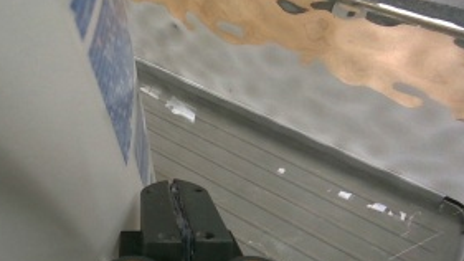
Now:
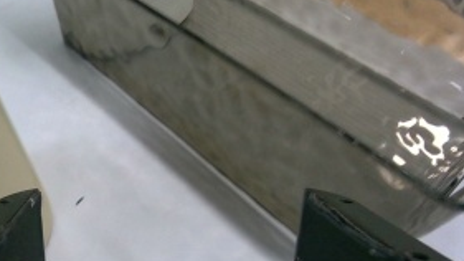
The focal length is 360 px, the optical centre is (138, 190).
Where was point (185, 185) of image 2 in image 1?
out of view
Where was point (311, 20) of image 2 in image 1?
[218, 82]
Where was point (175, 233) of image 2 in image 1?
out of view
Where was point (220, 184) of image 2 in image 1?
out of view
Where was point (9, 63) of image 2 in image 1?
out of view
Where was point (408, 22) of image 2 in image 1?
[348, 87]
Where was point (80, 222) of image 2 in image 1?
out of view
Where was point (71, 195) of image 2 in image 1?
out of view
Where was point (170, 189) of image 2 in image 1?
out of view
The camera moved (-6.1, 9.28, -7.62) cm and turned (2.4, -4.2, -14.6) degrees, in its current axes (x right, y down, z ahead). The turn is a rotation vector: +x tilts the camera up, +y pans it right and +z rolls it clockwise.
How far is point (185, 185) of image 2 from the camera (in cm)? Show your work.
In image 1: out of view, so can't triangulate
Depth by eye ≈ 21.2 cm
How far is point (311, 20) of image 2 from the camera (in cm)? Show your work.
In image 1: (218, 82)
Lens distortion: small
Corrected for the turn = (218, 82) rotated by (-2.4, 4.2, 14.6) degrees = (268, 123)
Parallax in y = 123 - 20 = 103 px
Pixels from centre = 123 - 190 = -67 px
Depth = (focal length · move down - pixels from centre · move ahead) / parallax = (360 · 9.28 - (-67) · (-7.62)) / 103 = (3340.8 - 510.54) / 103 = 2830.26 / 103 = 27.5 cm
